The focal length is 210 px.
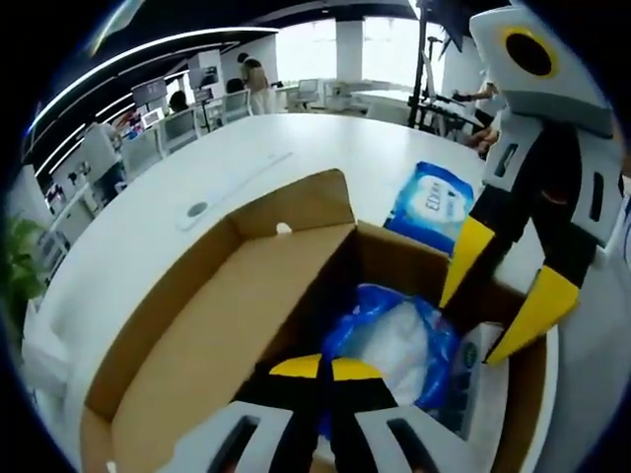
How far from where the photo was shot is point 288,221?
0.560ft

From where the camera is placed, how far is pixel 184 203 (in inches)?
12.77

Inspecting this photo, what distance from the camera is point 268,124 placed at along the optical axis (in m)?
0.658

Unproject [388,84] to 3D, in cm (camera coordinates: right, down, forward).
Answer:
(126.0, -350.2, 295.2)

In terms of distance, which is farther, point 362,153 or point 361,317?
point 362,153

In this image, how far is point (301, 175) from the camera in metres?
0.351

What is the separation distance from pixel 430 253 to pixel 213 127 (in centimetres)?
375.9

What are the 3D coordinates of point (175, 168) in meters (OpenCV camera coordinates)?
(-0.461, -0.271, 0.466)

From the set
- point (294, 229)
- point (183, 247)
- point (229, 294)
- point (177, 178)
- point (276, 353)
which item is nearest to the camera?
point (276, 353)

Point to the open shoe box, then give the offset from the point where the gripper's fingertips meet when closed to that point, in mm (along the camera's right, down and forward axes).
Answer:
(197,325), offset (-95, 1, 6)

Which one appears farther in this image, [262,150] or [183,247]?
[262,150]

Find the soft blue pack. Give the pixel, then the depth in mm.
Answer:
(394,340), 117 mm

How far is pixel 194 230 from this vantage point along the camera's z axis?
271mm

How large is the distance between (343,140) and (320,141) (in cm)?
5.9

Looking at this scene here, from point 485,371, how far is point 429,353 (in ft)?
0.136

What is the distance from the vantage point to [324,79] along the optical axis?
10.654ft

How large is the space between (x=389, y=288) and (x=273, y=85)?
4909 mm

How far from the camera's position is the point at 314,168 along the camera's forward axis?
1.214 ft

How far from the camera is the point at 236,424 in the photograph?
1.76 inches
